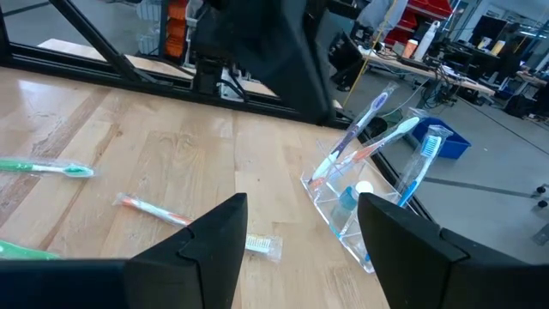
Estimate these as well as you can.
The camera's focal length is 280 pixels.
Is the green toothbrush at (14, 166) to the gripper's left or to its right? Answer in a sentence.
Compared with the jaws, the green toothbrush at (14, 166) is off to the left.

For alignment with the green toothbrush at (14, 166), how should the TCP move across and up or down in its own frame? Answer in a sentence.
In the gripper frame, pointing the fingers straight at the green toothbrush at (14, 166) calls for a shift of 0.317 m left and 0.068 m down.

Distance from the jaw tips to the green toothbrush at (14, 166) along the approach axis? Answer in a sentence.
The forward distance from the fingertips along the tool axis to the green toothbrush at (14, 166) is 0.200 m.

